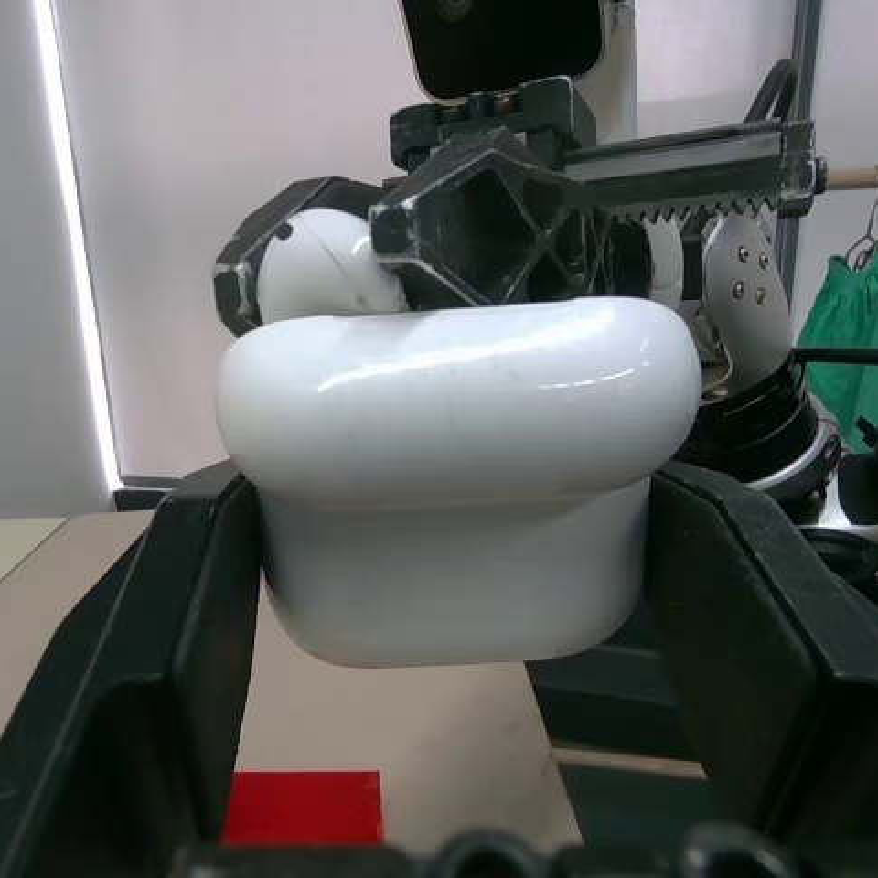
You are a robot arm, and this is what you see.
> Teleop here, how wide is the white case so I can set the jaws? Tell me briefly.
4.4cm, roughly.
